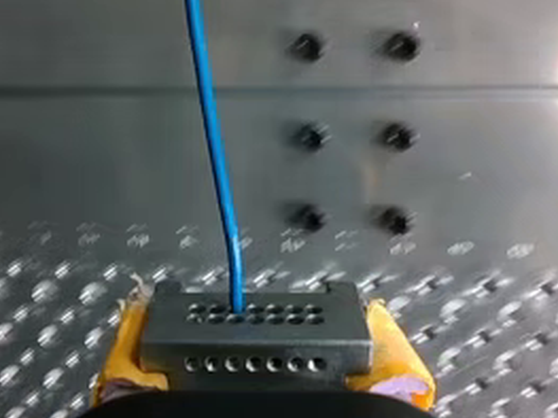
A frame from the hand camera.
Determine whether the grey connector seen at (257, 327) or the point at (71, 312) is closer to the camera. grey connector seen at (257, 327)
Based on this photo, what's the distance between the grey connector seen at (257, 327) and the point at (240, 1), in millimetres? 137
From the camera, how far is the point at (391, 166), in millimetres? 227
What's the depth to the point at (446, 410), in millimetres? 249
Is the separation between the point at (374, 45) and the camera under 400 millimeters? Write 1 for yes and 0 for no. 1
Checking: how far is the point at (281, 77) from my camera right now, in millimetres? 223
